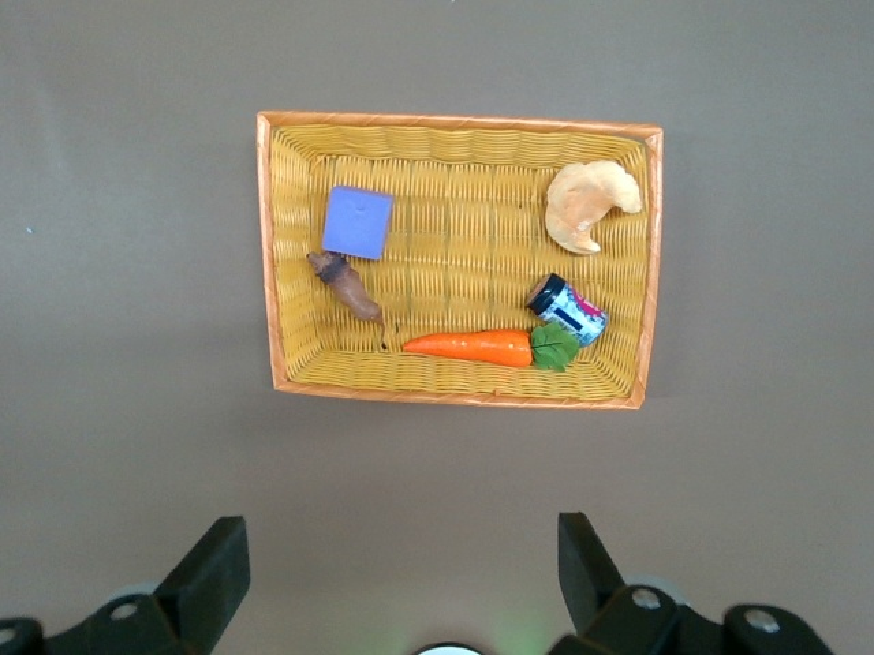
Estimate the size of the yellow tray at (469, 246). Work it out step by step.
Real size ≈ 39.3 cm
Opposite edges: (264, 254), (657, 267)
Size in pixels = √((657 - 264)² + (267 - 254)²) = 393 px
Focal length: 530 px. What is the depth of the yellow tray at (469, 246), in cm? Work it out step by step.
Depth = focal length · real size / size in pixels = 530 · 39.3 / 393 = 53.0 cm
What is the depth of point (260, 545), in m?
0.669
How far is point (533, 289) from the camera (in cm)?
58.4
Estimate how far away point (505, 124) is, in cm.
50.1
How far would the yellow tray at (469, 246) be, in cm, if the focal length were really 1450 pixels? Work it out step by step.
Depth = focal length · real size / size in pixels = 1450 · 39.3 / 393 = 145.0 cm
